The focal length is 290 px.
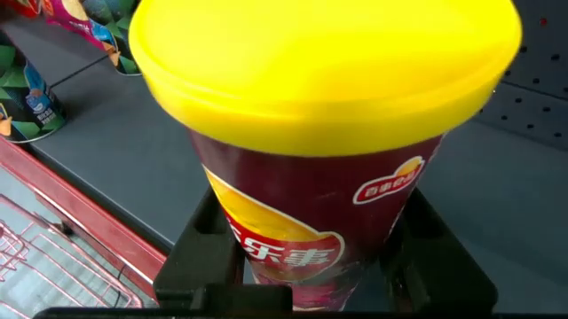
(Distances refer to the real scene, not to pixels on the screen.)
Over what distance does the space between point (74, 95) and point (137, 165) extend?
0.537 feet

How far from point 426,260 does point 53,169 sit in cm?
36.1

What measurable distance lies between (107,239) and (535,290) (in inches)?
14.12

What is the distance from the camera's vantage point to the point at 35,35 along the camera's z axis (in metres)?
0.47

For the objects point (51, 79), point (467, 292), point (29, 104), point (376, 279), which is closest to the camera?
point (467, 292)

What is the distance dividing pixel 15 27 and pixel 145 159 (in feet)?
1.38

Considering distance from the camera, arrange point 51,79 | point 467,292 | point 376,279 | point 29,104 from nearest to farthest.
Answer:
1. point 467,292
2. point 376,279
3. point 29,104
4. point 51,79

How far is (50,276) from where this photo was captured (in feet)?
3.67

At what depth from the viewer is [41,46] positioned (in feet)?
1.47

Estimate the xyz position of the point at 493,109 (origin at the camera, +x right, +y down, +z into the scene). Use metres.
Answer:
(0.227, -0.055, 0.317)

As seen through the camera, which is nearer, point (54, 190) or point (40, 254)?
point (54, 190)

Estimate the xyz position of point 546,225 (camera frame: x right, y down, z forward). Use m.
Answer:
(0.226, 0.056, 0.254)

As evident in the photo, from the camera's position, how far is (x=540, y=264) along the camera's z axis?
232 mm

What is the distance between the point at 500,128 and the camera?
12.81 inches

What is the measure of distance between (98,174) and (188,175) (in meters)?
0.09

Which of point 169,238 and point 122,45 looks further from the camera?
point 122,45

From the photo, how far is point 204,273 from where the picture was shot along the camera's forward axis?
0.239 ft

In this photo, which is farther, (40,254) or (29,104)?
(40,254)

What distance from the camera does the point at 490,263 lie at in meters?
0.23

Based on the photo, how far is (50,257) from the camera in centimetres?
115.4

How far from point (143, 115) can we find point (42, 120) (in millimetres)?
99

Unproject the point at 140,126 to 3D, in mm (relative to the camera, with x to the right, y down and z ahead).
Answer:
(-164, -39, 331)

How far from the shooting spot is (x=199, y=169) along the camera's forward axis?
0.29m
